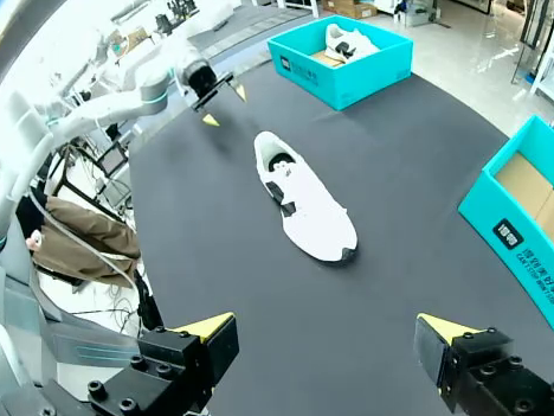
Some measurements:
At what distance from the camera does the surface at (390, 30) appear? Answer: 227.2 centimeters
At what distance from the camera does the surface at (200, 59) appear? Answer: 57.5 centimeters
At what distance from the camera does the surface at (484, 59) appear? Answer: 166.6 centimeters
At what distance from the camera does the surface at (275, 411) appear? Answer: 34.1 centimeters
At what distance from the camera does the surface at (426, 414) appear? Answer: 25.3 centimeters
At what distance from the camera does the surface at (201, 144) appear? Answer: 73.5 centimeters
